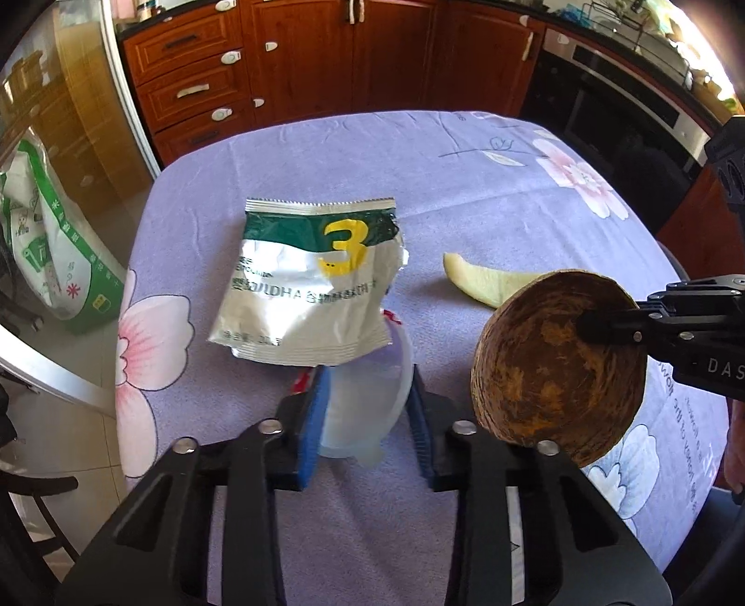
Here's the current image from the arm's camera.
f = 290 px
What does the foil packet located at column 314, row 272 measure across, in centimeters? About 8.6 cm.
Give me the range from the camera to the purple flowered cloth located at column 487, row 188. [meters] Close to 0.230 m.
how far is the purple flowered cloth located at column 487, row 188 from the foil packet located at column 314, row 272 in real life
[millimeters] Straight line: 182 mm.
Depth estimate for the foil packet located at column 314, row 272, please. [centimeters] Estimated at 15.4 cm.
